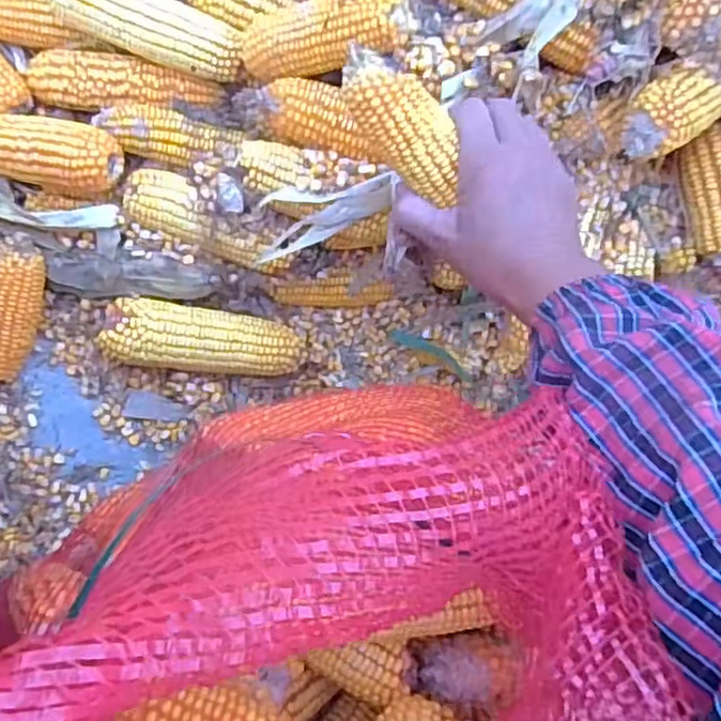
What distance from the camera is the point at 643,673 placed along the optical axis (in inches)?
9.45

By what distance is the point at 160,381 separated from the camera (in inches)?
22.43

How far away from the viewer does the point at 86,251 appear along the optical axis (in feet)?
1.72

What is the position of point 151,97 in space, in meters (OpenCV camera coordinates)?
(-0.169, -0.212, 0.524)

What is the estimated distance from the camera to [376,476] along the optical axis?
0.688 feet

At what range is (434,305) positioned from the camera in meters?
0.58

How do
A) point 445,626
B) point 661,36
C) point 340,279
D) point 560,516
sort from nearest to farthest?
point 560,516
point 445,626
point 661,36
point 340,279

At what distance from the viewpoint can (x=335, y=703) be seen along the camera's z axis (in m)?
0.43

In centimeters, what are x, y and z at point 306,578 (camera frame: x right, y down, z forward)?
(-1.4, 5.7, 17.7)

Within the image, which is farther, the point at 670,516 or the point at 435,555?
the point at 670,516

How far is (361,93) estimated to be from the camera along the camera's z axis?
14.58 inches

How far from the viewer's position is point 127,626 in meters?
0.14

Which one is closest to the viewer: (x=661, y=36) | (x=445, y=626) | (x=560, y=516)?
(x=560, y=516)

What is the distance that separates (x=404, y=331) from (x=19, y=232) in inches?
12.90

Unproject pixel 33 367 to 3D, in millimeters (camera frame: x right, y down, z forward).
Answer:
(-282, 6, 557)

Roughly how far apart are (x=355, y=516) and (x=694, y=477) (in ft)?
0.51

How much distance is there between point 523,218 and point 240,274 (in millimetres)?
249

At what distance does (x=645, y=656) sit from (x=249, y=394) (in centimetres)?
38.9

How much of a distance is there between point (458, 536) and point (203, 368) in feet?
1.23

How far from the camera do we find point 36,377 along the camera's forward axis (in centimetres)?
55.9

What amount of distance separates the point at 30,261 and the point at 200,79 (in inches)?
7.87

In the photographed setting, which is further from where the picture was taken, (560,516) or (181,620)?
(560,516)

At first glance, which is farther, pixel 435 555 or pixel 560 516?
pixel 560 516
